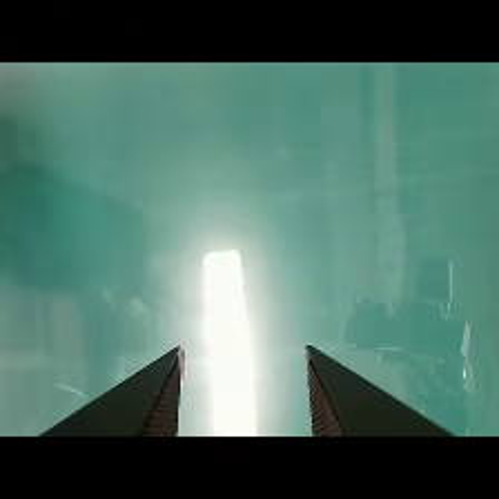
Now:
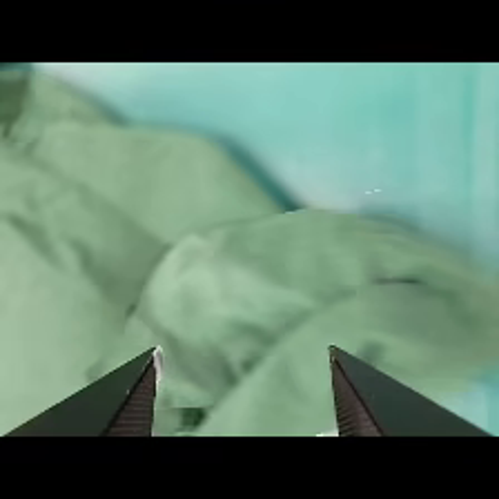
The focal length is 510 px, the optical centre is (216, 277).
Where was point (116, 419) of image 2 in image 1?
on the gripper
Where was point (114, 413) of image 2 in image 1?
on the gripper
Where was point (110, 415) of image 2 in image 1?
on the gripper
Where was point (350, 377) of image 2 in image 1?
on the gripper
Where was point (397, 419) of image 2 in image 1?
on the gripper
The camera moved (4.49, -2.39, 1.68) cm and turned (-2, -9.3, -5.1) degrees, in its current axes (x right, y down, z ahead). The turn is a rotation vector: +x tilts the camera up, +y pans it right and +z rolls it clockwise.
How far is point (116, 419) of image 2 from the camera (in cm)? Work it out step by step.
Match in image 1: it moves with the camera, so can't triangulate
Depth by eye ≈ 12.9 cm
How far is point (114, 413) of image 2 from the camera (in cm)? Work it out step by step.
Match in image 1: it moves with the camera, so can't triangulate
Depth by eye ≈ 12.7 cm
